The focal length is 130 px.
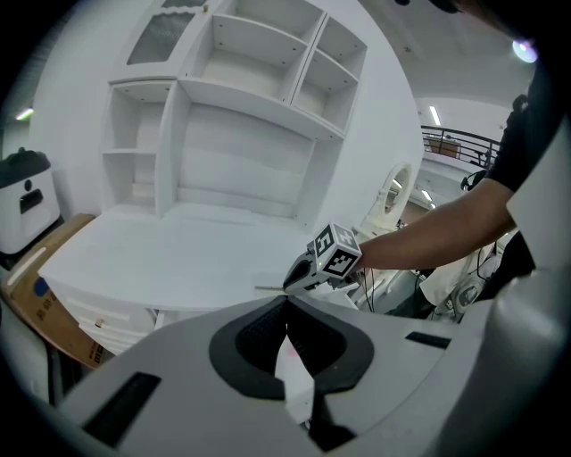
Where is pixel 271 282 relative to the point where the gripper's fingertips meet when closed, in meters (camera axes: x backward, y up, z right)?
(-0.232, -0.087, -0.041)

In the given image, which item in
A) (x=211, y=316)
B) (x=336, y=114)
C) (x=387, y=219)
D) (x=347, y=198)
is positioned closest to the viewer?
(x=211, y=316)

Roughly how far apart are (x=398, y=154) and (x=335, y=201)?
948 millimetres

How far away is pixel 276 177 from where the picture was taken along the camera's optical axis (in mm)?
747

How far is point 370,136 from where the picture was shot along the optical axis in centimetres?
82.6

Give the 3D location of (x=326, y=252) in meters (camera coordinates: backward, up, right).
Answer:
(-0.232, -0.041, 0.075)

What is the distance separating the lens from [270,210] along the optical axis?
82.0cm

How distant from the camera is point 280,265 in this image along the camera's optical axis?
417 mm

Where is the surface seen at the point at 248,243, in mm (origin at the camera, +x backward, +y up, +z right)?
(-477, -50, -129)

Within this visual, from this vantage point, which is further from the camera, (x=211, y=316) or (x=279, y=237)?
(x=279, y=237)

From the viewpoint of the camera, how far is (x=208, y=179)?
0.626m

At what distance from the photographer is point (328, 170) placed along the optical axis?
0.622 metres

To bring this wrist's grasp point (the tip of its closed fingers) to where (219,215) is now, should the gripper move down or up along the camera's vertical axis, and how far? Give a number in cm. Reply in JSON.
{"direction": "up", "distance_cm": 11.8}

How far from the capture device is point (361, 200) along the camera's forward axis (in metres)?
1.119

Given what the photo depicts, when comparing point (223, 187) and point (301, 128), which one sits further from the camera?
point (223, 187)

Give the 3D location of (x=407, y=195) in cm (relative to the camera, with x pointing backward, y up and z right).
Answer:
(-140.4, 44.8, 164.3)

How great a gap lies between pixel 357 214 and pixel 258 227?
1.004m

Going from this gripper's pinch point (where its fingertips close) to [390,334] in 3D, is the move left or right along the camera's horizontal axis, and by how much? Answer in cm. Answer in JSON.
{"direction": "right", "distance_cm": 4.0}

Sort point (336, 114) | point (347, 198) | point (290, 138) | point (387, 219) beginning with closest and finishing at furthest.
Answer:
point (336, 114)
point (290, 138)
point (347, 198)
point (387, 219)

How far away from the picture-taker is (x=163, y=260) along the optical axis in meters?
0.276

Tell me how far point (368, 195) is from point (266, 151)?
101.5 centimetres

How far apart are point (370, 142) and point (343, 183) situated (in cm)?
43.1

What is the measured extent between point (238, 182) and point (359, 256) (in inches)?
26.55

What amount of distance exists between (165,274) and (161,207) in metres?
0.326

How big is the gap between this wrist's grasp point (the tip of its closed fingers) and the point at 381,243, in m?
0.248

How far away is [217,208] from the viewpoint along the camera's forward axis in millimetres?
657
